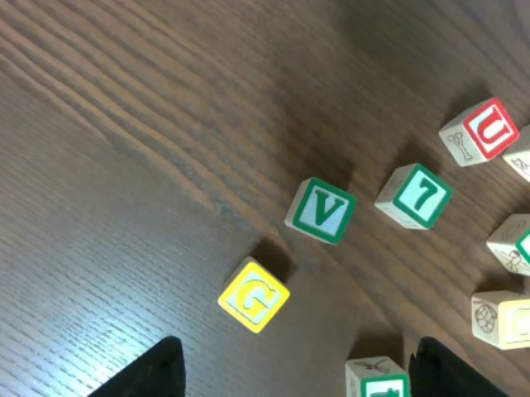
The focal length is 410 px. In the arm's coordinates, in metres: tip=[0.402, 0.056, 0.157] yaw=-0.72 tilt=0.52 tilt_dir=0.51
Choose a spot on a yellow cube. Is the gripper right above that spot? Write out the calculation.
Yellow cube: pixel (254, 297)
Spot straight below the gripper: (246, 284)
Offset right in the picture ≈ 0.005 m
Offset up in the picture ≈ -0.007 m
Picture right, in the arm's axes = (cos(yaw), sin(yaw)) = (cos(-0.72), sin(-0.72)) = (0.752, -0.659)
Picture up, in the arm's axes = (-sin(yaw), cos(yaw)) = (0.659, 0.752)
Move = offset right × picture right + offset up × picture up = 0.005 × (0.752, -0.659) + (-0.007) × (0.659, 0.752) = (-0.001, -0.009) m
New position = tip + move = (0.402, 0.056) + (-0.001, -0.009) = (0.401, 0.047) m
Length of the move = √((-0.001)² + (-0.009)²) = 0.009 m
Lined up (within 0.02 m)? 0.009 < 0.02, so yes
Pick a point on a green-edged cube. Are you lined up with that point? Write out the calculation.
Green-edged cube: pixel (414, 196)
Spot straight below the gripper: (246, 284)
Offset right in the picture ≈ 0.098 m
Offset up in the picture ≈ 0.051 m
Picture right, in the arm's axes = (cos(yaw), sin(yaw)) = (cos(-0.72), sin(-0.72)) = (0.752, -0.659)
Picture up, in the arm's axes = (-sin(yaw), cos(yaw)) = (0.659, 0.752)
Move = offset right × picture right + offset up × picture up = 0.098 × (0.752, -0.659) + 0.051 × (0.659, 0.752) = (0.107, -0.026) m
New position = tip + move = (0.402, 0.056) + (0.107, -0.026) = (0.509, 0.030) m
Length of the move = √(0.107² + (-0.026)²) = 0.110 m
Lined up (within 0.02 m)? 0.110 ≥ 0.02, so no
